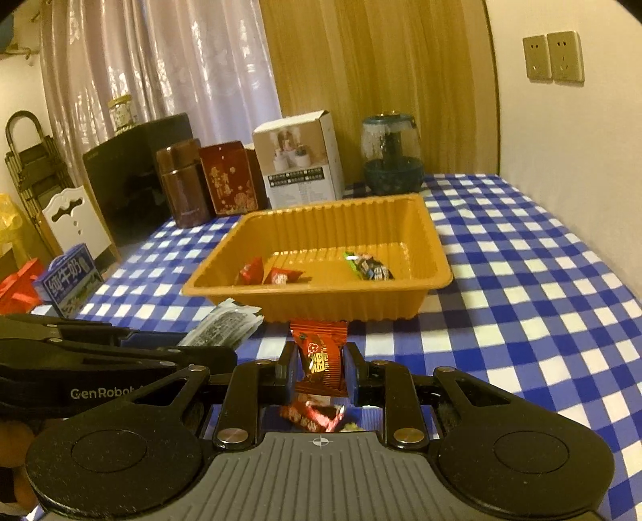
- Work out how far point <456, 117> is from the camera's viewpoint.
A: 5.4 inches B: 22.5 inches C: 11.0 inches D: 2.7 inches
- B
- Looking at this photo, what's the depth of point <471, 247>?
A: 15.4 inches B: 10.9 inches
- A
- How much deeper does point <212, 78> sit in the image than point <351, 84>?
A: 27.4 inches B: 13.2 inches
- A
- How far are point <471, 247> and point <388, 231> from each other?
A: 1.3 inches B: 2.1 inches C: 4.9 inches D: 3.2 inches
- C
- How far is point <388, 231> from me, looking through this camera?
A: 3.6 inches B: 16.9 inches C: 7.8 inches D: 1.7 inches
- B
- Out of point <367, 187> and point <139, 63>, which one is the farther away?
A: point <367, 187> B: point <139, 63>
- B
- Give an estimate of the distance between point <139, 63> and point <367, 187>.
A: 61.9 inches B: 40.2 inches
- A
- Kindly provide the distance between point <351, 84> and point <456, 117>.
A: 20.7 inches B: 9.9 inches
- B
